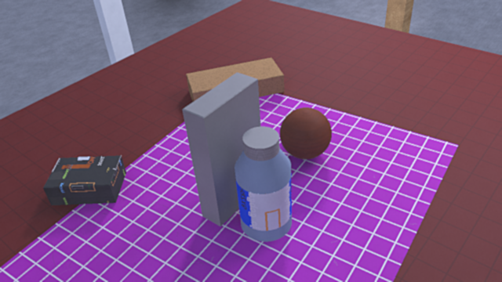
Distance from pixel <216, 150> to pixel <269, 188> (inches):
2
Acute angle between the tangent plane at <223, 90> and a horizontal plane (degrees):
0
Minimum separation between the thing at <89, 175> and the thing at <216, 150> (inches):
4
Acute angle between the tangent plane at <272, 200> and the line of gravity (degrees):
0
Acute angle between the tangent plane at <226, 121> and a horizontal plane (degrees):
90
